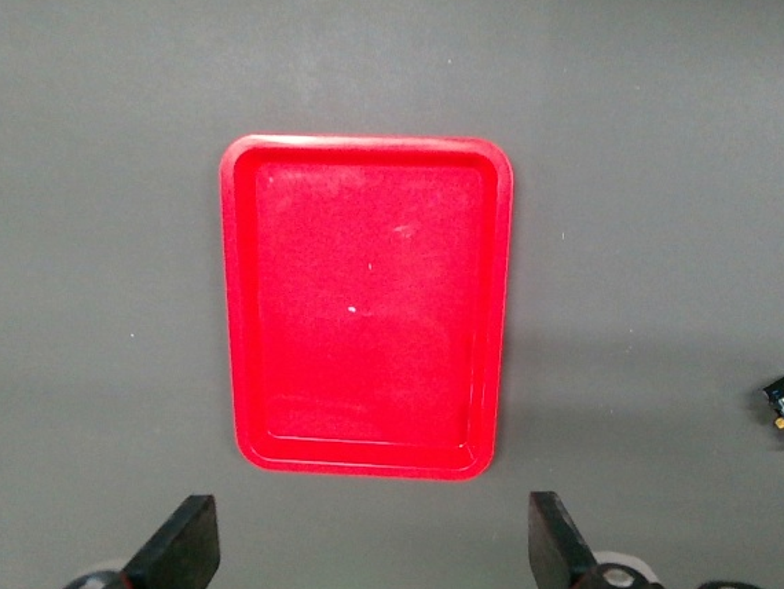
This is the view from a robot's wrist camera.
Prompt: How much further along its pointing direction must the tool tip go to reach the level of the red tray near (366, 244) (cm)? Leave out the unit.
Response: 36.2

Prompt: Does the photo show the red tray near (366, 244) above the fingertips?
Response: yes

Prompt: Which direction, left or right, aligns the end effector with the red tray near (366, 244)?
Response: left

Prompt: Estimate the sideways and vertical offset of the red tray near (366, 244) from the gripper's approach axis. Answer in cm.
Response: left by 3.1, up by 11.0

